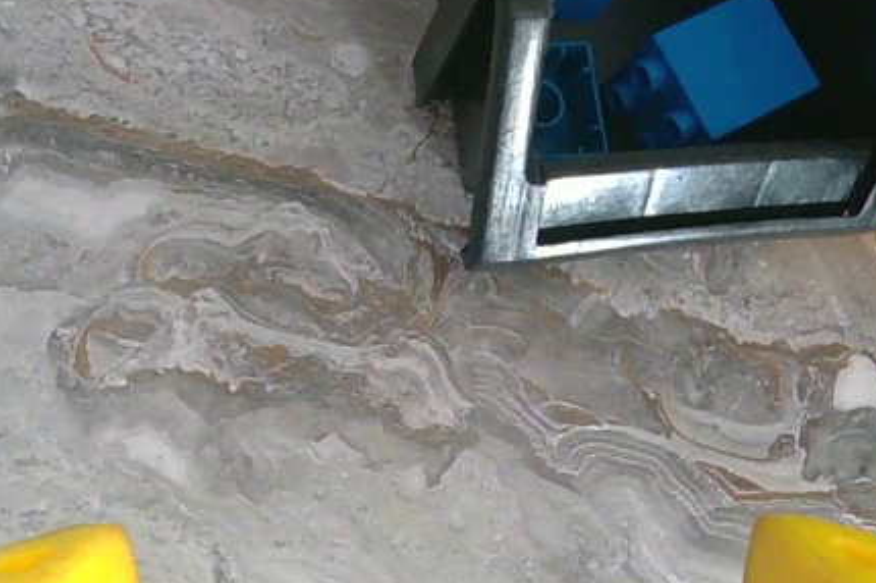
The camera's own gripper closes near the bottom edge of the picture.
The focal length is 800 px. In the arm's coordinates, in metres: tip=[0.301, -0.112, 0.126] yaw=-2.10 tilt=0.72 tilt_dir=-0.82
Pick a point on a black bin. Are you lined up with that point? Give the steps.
Black bin: pixel (685, 188)
Going straight down, the gripper lands at: (328, 508)
Gap right in the image ≈ 0.079 m
Gap up in the image ≈ 0.075 m
Image right, in the arm's axes = (cos(yaw), sin(yaw)) = (cos(-2.10), sin(-2.10)) = (-0.505, -0.863)
Image up, in the arm's axes = (-sin(yaw), cos(yaw)) = (0.863, -0.505)
Move = gap right · image right + gap up · image up = 0.079 · (-0.505, -0.863) + 0.075 · (0.863, -0.505) = (0.025, -0.106) m
Goal = tip + move = (0.301, -0.112) + (0.025, -0.106) = (0.326, -0.218) m
Distance to move = √(0.025² + (-0.106)²) = 0.109 m
Lined up (within 0.02 m)? 0.109 ≥ 0.02, so no
